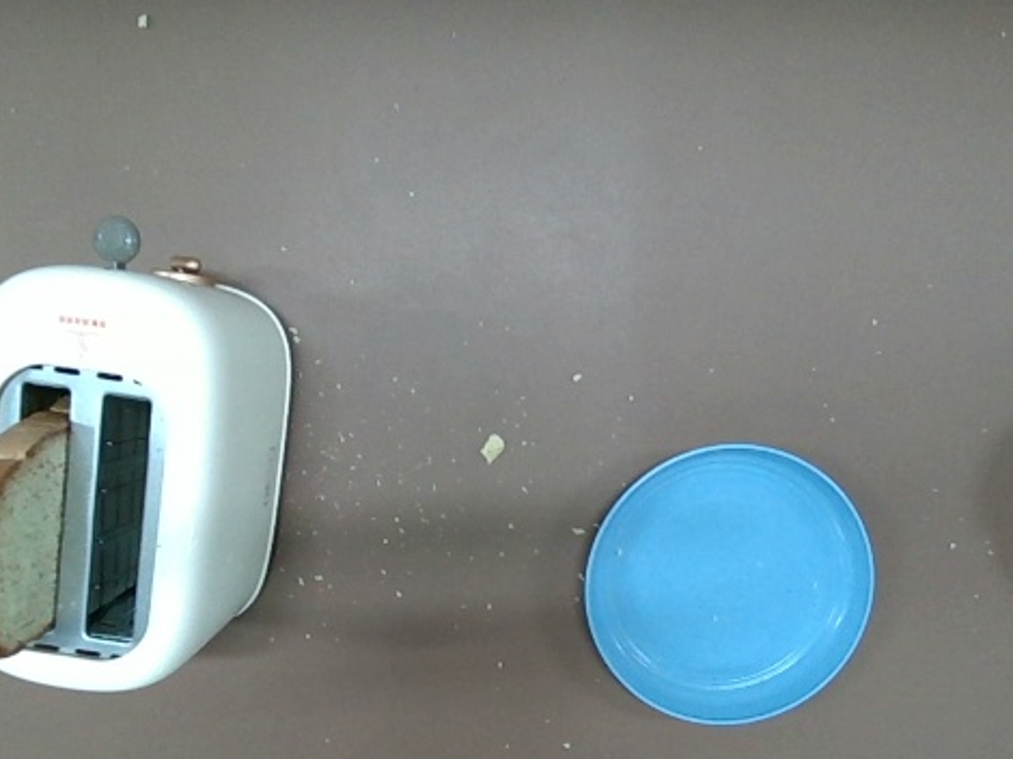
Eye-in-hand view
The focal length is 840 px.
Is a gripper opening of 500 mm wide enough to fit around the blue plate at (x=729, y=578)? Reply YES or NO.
YES.
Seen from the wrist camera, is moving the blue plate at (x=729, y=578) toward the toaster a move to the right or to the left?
left
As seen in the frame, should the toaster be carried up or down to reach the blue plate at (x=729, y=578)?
down
